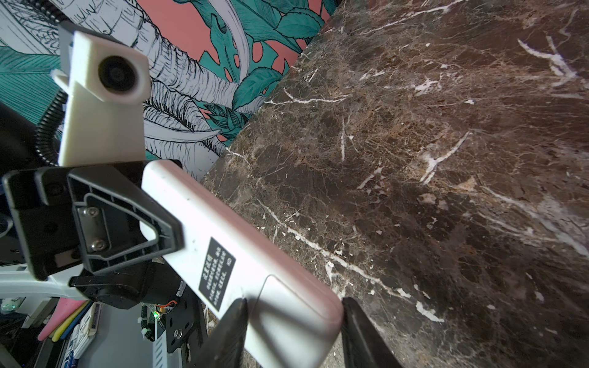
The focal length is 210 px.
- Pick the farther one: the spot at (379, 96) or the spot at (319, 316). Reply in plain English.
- Looking at the spot at (379, 96) and the spot at (319, 316), the one further back is the spot at (379, 96).
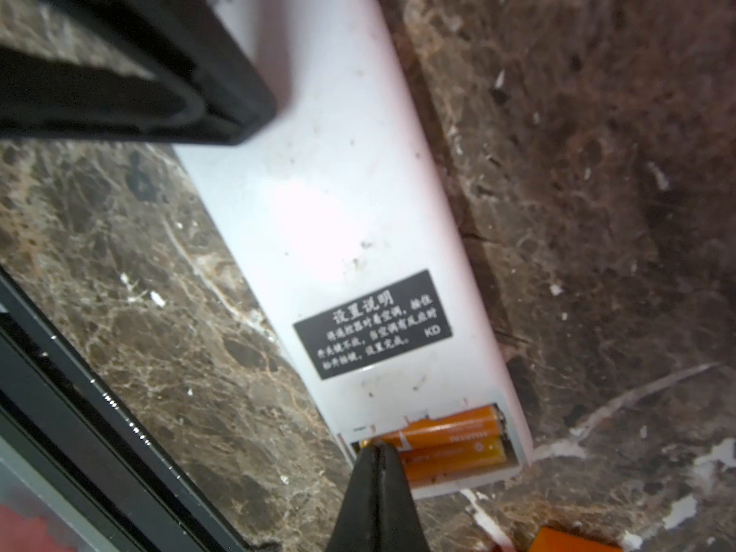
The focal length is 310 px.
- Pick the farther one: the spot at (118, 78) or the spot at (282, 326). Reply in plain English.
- Looking at the spot at (118, 78) and the spot at (282, 326), the one further back is the spot at (282, 326).
